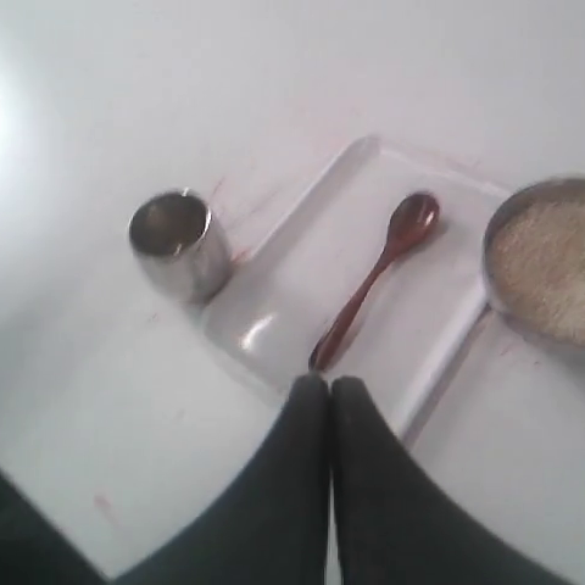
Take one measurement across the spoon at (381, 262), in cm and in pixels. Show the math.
Actual size ≈ 17.3 cm
Edges: (313, 349), (434, 196)
Apparent size = √((434 − 313)² + (349 − 196)²) = 195 px
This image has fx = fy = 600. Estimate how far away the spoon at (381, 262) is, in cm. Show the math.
Depth = focal length × actual size / apparent size = 600 × 17.3 / 195 = 53.2 cm
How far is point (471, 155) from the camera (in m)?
0.592
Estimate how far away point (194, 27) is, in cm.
78.0
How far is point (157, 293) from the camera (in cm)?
55.4
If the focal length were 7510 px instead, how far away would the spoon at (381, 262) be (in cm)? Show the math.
Depth = focal length × actual size / apparent size = 7510 × 17.3 / 195 = 666.3 cm
